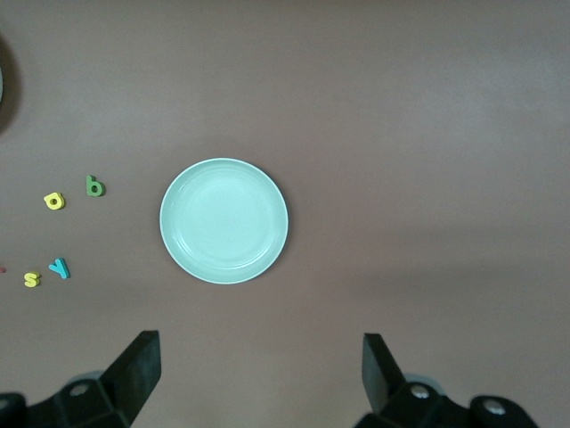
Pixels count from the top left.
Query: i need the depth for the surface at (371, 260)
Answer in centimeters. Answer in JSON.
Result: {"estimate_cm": 57.1}
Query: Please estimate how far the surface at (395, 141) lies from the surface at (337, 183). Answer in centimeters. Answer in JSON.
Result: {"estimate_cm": 11.2}
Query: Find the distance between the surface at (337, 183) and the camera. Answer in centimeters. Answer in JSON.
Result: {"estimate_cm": 55.0}
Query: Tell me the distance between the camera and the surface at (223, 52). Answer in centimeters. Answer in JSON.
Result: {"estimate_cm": 51.6}
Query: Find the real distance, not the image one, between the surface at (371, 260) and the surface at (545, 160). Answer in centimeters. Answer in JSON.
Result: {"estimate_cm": 31.9}
